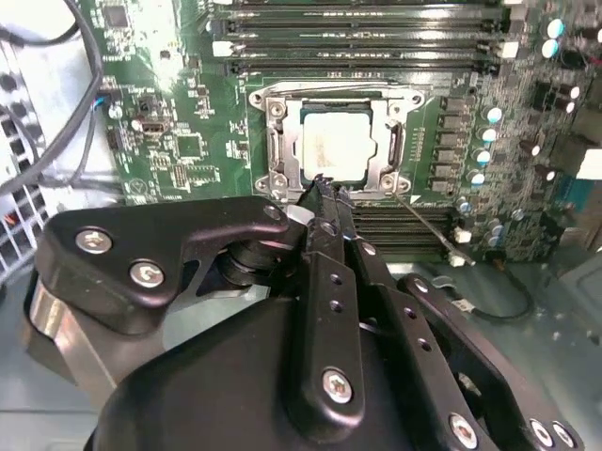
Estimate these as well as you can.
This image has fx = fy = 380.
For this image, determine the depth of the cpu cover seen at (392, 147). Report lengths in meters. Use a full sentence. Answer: The cpu cover seen at (392, 147) is at a depth of 0.229 m.
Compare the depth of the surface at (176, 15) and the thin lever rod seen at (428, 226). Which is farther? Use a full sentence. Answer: Of the surface at (176, 15) and the thin lever rod seen at (428, 226), the more remote from the camera is the thin lever rod seen at (428, 226).
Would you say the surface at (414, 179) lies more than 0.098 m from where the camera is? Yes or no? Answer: yes
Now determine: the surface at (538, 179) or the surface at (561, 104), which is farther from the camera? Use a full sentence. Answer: Out of the surface at (538, 179) and the surface at (561, 104), the one further from the camera is the surface at (538, 179).
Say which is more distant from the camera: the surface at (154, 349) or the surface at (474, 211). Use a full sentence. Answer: Depth comparison of the surface at (154, 349) and the surface at (474, 211): the farther is the surface at (474, 211).
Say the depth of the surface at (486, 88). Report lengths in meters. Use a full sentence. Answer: Relative to the camera, the surface at (486, 88) sits at a depth of 0.215 m.
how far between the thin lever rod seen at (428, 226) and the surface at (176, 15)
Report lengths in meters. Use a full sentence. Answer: Going straight from the thin lever rod seen at (428, 226) to the surface at (176, 15) covers 0.202 m.
